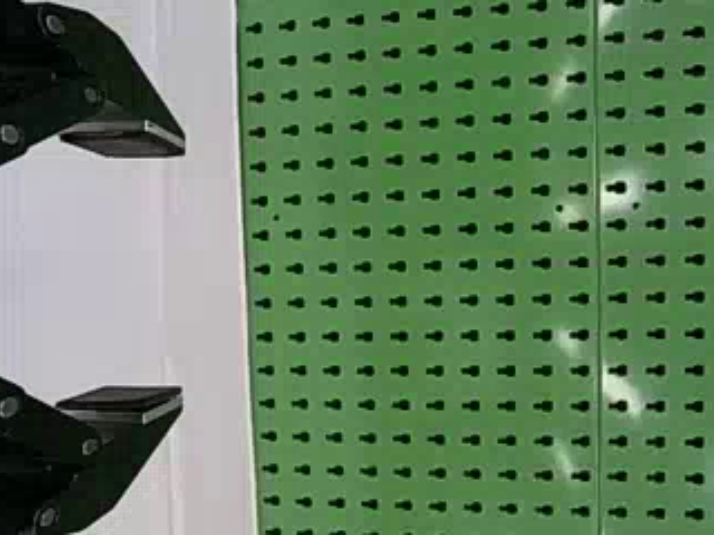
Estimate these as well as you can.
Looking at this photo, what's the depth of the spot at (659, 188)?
569 mm

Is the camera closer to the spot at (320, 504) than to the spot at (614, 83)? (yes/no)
no

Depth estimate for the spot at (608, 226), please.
576 mm

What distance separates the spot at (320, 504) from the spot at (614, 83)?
677 mm

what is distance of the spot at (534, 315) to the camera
602 mm

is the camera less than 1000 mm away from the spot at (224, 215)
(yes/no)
yes

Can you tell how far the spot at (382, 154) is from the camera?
615 mm

